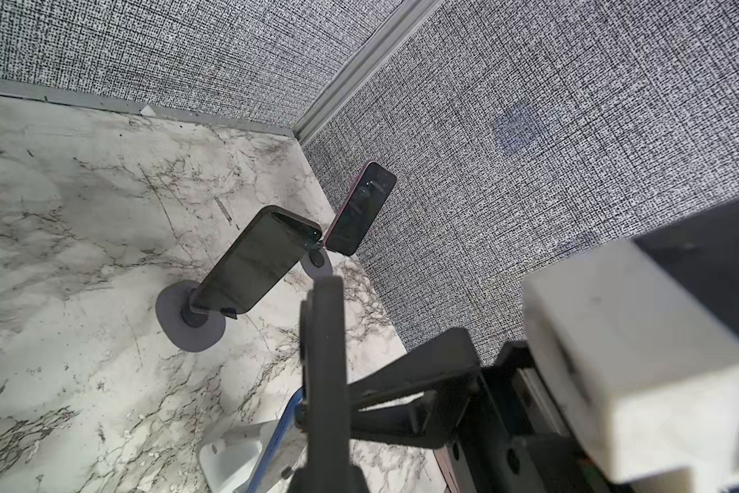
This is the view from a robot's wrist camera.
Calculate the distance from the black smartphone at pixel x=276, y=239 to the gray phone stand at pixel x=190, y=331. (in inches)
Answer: Approx. 6.5 inches.
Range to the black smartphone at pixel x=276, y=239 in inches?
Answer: Approx. 13.3 inches.
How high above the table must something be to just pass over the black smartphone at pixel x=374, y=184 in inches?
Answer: Approx. 6.9 inches.
